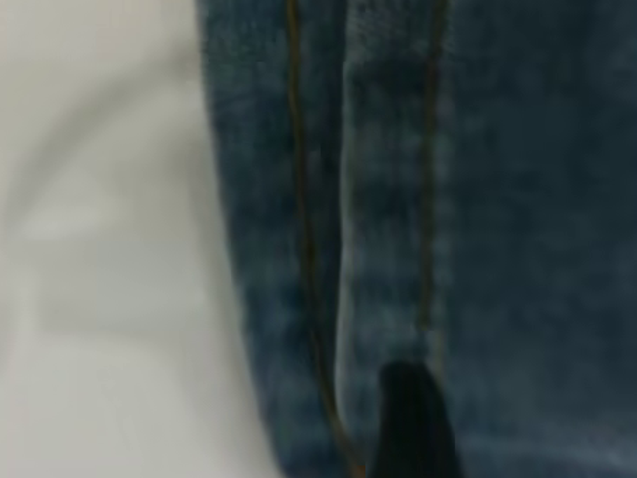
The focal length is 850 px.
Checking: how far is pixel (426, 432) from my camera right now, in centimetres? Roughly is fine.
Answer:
11 centimetres
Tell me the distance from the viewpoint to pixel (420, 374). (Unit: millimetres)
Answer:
122 millimetres
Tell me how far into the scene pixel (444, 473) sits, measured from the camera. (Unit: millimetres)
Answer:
97 millimetres
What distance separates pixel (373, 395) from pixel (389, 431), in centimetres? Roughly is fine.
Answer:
6 centimetres
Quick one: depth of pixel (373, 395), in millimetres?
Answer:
167 millimetres
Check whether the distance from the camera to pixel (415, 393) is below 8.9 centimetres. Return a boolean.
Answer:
false
